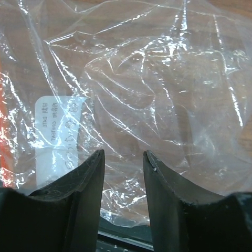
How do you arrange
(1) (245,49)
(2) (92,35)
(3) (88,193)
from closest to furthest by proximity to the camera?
1. (3) (88,193)
2. (1) (245,49)
3. (2) (92,35)

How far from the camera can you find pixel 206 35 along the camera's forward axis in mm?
203

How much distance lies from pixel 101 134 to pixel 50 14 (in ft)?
0.489

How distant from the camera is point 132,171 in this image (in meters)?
0.235

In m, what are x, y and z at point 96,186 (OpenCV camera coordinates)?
(-0.016, 0.033, 0.112)

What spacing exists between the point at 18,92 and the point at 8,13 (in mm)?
94

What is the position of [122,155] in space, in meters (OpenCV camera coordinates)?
(-0.004, 0.033, 0.235)

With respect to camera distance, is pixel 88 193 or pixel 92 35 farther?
pixel 92 35

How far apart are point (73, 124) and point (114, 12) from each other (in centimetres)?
13.0

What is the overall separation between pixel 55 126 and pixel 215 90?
7.16 inches

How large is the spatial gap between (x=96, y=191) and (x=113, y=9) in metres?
0.192

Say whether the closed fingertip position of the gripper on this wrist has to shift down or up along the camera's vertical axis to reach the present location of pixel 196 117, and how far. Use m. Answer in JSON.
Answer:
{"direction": "up", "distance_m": 0.029}

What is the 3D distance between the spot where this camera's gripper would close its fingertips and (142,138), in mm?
82

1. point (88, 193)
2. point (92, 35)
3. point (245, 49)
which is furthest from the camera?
point (92, 35)

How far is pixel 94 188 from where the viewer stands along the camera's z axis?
0.340ft

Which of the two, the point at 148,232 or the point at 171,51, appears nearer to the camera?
the point at 171,51

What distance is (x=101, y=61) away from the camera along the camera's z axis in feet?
0.747

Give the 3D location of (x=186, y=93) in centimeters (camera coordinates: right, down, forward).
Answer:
(6.2, -3.4, 21.3)

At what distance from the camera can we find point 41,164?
0.255m

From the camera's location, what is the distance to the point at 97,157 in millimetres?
126

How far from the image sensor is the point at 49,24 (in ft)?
0.775

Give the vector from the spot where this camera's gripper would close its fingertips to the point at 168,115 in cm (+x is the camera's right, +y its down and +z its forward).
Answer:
(4.7, -3.2, 7.1)

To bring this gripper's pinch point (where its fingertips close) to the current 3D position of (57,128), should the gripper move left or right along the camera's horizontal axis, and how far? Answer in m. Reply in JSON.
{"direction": "left", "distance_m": 0.080}

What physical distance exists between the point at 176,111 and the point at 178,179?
135 mm

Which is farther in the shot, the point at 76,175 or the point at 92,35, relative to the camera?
the point at 92,35

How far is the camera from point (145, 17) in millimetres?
213

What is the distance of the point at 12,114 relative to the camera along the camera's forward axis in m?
0.254
